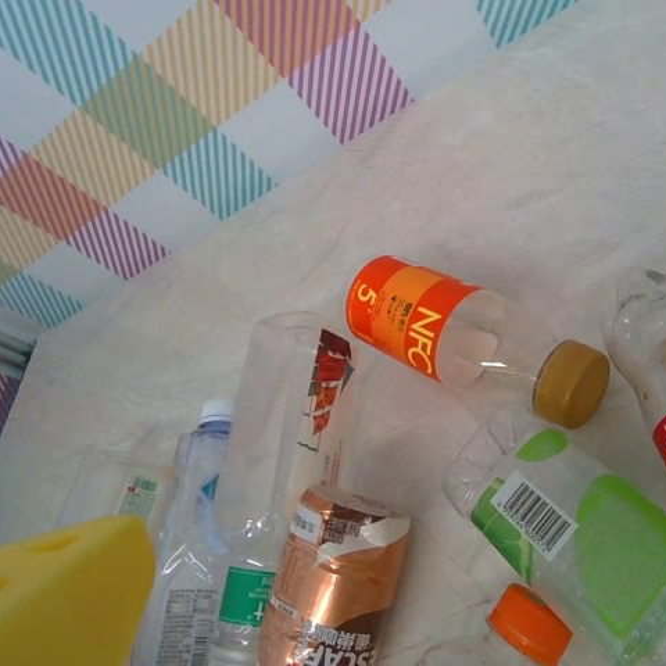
Query: Going by the photo, to move the green-labelled bottle at column 572, row 533 to where the copper-labelled bottle at column 339, row 584 is, would you go right or left?
Options: left | right
Result: left
Query: Picture-wise, does getting the green-labelled bottle at column 572, row 533 to the orange-labelled bottle at column 426, row 319 require moving it down or up?
Options: down | up
Result: up
Query: With the green-labelled bottle at column 572, row 533 as reference, answer right or left: where is the orange-labelled bottle at column 426, row 319 in the image?
Options: left | right
Result: left
Query: For moving the orange-labelled bottle at column 426, row 319 to the copper-labelled bottle at column 339, row 584, state the direction in the image: up or down.
Options: up | down
Result: down
